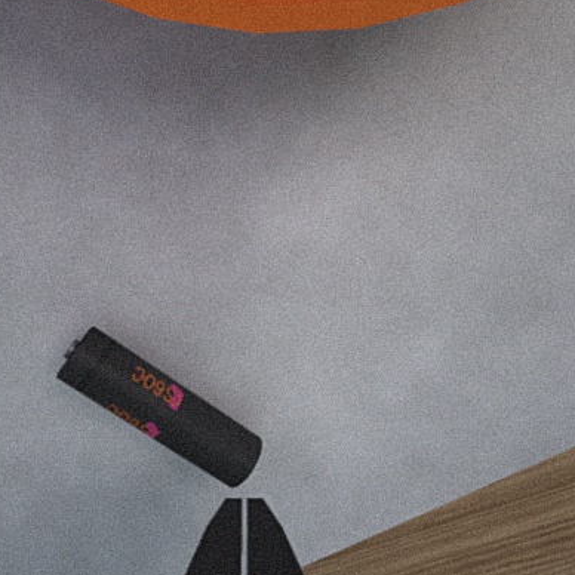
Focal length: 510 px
Operator: Gripper needs to go left or right to reach the battery?
Robot: Should be left.
Operator: Gripper needs to go left or right to reach the spot at column 310, row 134?
Robot: Should be right.
Operator: Gripper needs to go left or right to reach the spot at column 351, row 67?
Robot: Should be right.
Operator: Gripper needs to go left or right to reach the spot at column 160, row 574?
Robot: Should be left.
Operator: How far does the TCP still need to travel forward to reach the level of the battery? No need to be exact.
Robot: Roughly 2 centimeters.
Operator: If the end effector travels 2.1 centimeters straight along where it's pointed, does it stop short of the spot at column 160, row 574? Write 1 for yes and 0 for no.
Robot: 1
Operator: Would you say the end effector should go up or down, in its camera view, to point directly at the spot at column 351, row 67?
Robot: Direction: up.
Operator: What forward distance along the gripper's pointing direction separates the fingertips from the spot at column 351, row 67? No need to be exact.
Robot: Roughly 3 centimeters.
